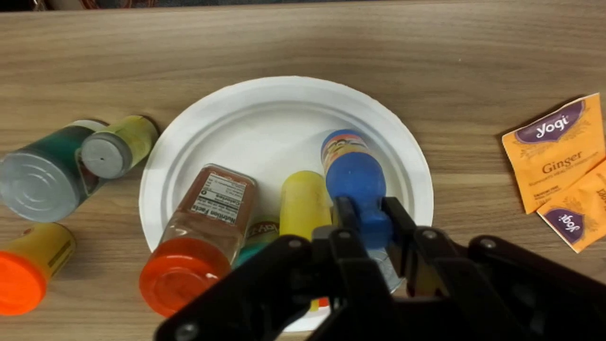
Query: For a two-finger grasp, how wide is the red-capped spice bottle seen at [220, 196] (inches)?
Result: About 1.6 inches, judging by the image.
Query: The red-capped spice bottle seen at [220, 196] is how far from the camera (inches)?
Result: Maybe 8.8 inches.
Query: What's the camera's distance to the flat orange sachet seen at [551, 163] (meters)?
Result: Estimated at 0.258 meters.
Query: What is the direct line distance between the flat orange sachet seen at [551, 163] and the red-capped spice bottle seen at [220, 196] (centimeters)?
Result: My estimate is 24.1 centimeters.
